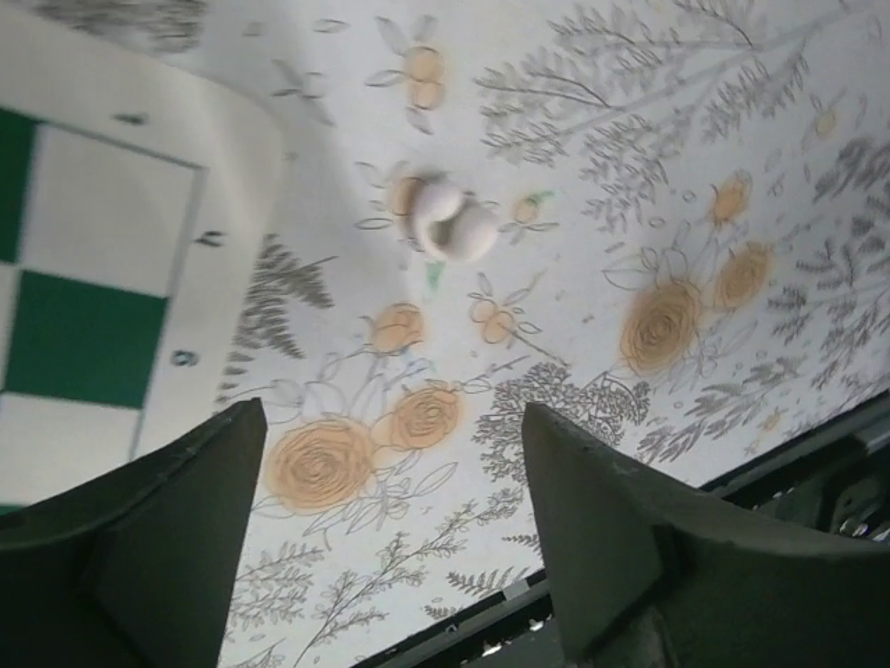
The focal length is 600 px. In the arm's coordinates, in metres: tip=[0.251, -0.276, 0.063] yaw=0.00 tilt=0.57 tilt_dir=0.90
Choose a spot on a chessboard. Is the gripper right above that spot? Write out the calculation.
Chessboard: at (17, 256)
Going straight down, the gripper lands at: (333, 336)
Offset right in the picture ≈ -0.081 m
Offset up in the picture ≈ 0.036 m
Picture right, in the arm's axes = (cos(yaw), sin(yaw)) = (cos(0.00), sin(0.00)) = (1.000, 0.000)
Picture up, in the arm's axes = (-sin(yaw), cos(yaw)) = (0.000, 1.000)
Move = offset right × picture right + offset up × picture up = -0.081 × (1.000, 0.000) + 0.036 × (0.000, 1.000) = (-0.081, 0.036) m
Target = tip + move = (0.251, -0.276) + (-0.081, 0.036) = (0.170, -0.240) m
Distance to move = √((-0.081)² + 0.036²) = 0.089 m
Lined up (within 0.02 m)? 0.089 ≥ 0.02, so no
